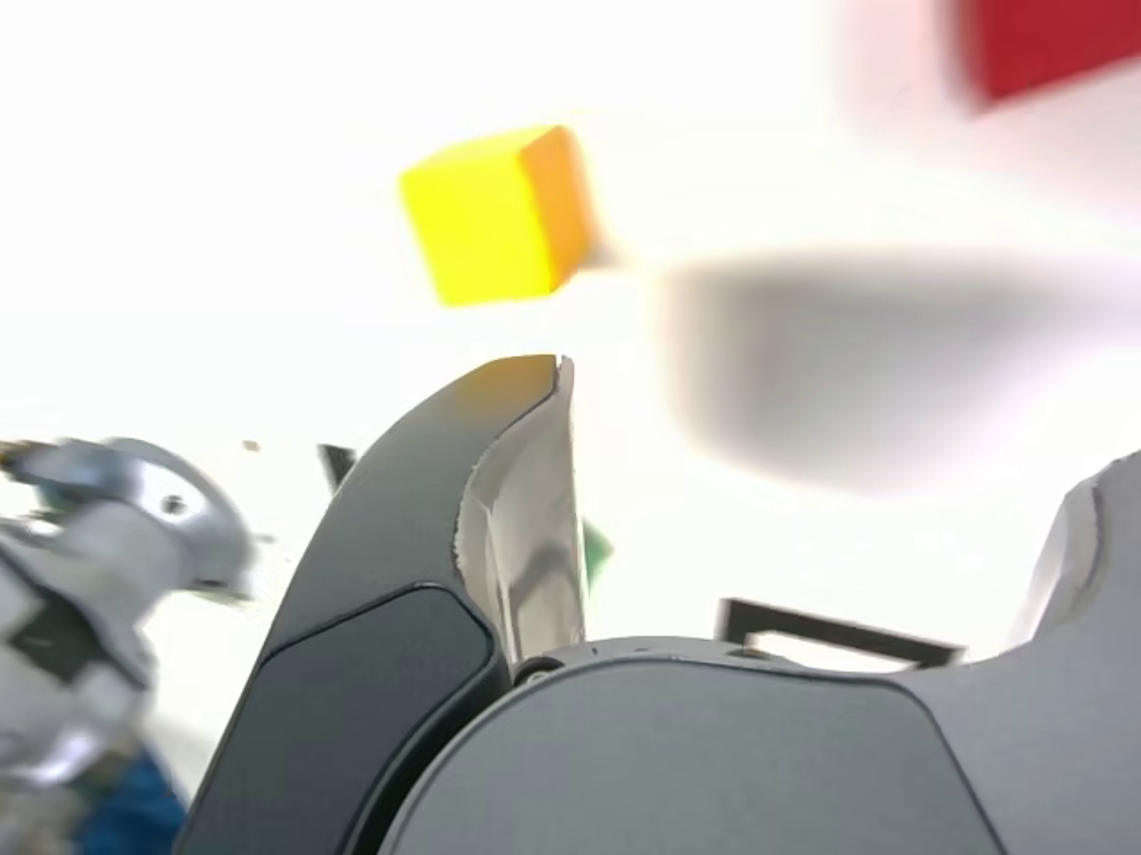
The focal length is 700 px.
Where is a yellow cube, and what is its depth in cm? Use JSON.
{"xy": [496, 205], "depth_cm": 18.6}
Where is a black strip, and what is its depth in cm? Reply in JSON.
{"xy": [742, 618], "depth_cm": 30.4}
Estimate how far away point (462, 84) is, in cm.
21.1
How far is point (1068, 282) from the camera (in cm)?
19.1
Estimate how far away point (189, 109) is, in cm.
24.6
